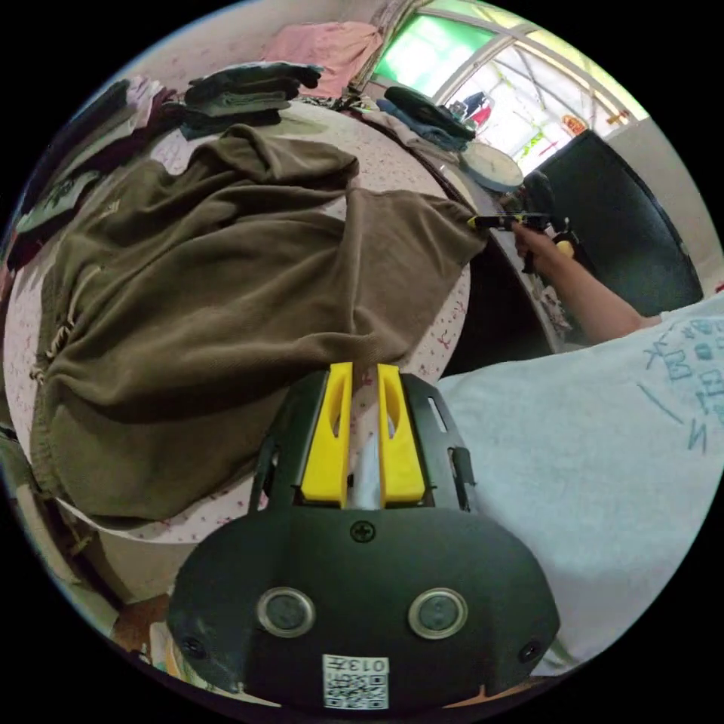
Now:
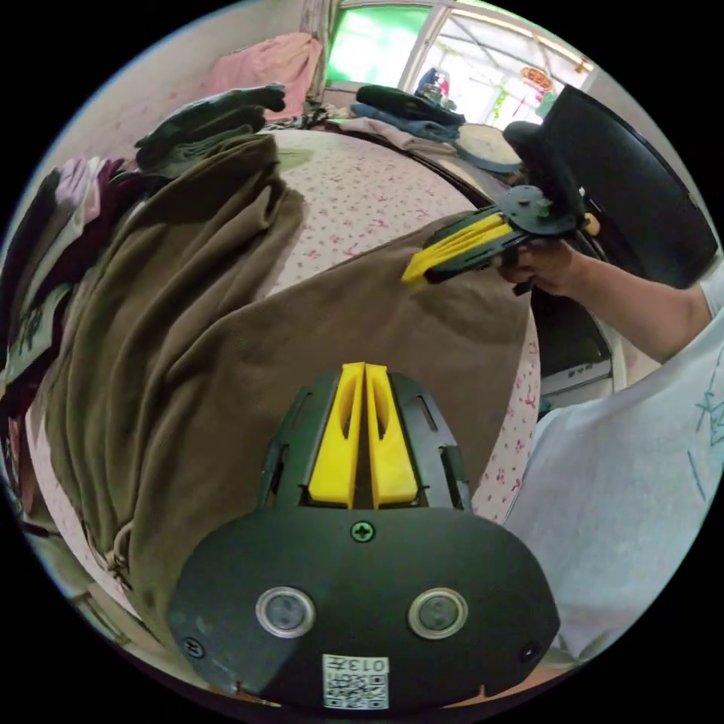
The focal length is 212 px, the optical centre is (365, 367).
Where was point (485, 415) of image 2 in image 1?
[389, 324]
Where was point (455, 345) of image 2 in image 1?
[376, 267]
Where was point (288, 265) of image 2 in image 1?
hidden
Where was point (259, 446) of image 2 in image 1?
[199, 277]
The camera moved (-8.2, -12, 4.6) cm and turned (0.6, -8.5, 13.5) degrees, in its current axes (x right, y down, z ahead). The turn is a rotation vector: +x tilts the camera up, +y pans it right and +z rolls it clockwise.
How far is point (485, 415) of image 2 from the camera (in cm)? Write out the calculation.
Match in image 1: (389, 324)
Lens distortion: too large to triangulate
Depth by eye ≈ 22.1 cm
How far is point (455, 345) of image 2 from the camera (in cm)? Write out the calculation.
Match in image 1: (376, 267)
Lens distortion: too large to triangulate
Depth by eye ≈ 23.8 cm
